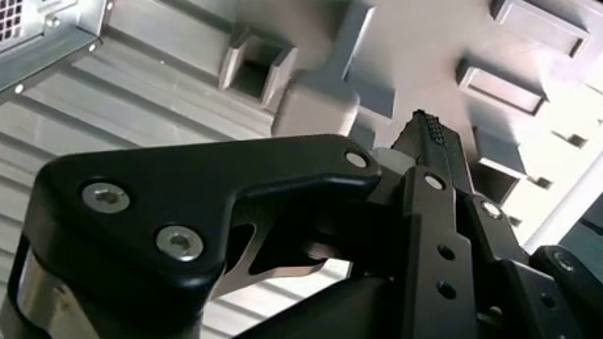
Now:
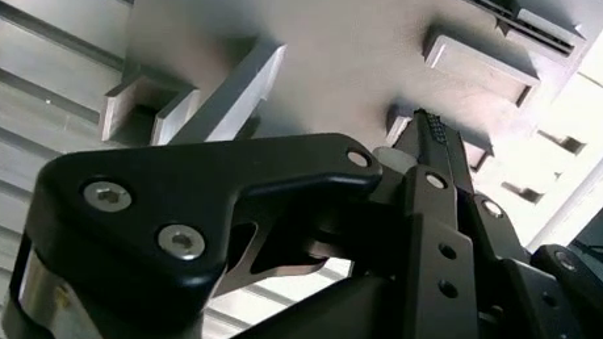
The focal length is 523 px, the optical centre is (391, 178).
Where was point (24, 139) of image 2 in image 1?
[138, 97]
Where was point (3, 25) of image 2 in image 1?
out of view
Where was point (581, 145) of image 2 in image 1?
out of view
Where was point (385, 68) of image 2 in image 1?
[459, 27]
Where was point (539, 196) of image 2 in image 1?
[583, 141]
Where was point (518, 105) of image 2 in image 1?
[571, 56]
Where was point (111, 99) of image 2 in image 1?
[235, 51]
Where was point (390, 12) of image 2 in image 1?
out of view
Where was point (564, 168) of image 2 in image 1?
out of view
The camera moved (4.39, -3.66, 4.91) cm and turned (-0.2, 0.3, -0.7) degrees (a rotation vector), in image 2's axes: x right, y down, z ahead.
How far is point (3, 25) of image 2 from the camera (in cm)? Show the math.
Match in image 1: out of view, so can't triangulate
Estimated depth ≈ 27.3 cm
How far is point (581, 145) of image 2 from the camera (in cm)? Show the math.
Match in image 1: out of view, so can't triangulate
Estimated depth ≈ 29.6 cm
